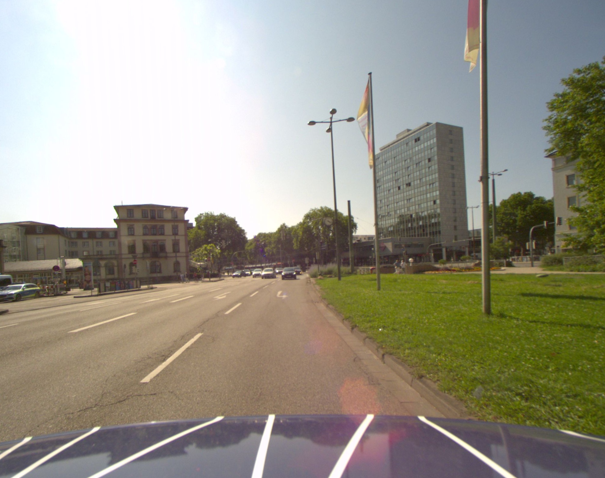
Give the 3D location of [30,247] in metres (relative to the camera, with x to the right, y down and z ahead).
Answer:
(-70.77, 2.14, 68.74)

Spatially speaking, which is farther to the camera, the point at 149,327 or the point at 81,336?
the point at 149,327

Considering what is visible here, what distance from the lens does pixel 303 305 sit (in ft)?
39.9

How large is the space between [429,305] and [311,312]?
382 centimetres

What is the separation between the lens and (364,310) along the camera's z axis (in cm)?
914

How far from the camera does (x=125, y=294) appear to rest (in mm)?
22672

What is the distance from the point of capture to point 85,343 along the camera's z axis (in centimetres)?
615

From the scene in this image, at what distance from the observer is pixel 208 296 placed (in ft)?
54.8

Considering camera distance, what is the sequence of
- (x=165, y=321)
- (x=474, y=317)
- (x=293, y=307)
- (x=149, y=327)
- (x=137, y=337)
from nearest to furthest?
(x=137, y=337) → (x=474, y=317) → (x=149, y=327) → (x=165, y=321) → (x=293, y=307)

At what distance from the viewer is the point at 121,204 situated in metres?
56.1

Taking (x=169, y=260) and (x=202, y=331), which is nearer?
(x=202, y=331)

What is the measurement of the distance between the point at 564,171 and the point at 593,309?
61819 millimetres

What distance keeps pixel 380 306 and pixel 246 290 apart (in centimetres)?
1240

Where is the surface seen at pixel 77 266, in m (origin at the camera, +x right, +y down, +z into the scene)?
(-46.10, 5.58, 54.68)

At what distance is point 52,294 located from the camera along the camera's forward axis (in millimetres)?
26256

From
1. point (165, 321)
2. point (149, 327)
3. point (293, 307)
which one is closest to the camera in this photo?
point (149, 327)

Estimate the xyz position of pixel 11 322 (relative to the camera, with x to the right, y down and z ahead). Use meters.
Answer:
(-11.08, 3.15, 9.70)

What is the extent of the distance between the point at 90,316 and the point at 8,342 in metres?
4.11

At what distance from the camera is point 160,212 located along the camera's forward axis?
60.6m

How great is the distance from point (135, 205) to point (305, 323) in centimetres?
6043

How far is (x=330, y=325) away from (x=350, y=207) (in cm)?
2639

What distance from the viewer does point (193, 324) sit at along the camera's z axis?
827cm

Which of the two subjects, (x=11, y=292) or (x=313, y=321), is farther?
(x=11, y=292)
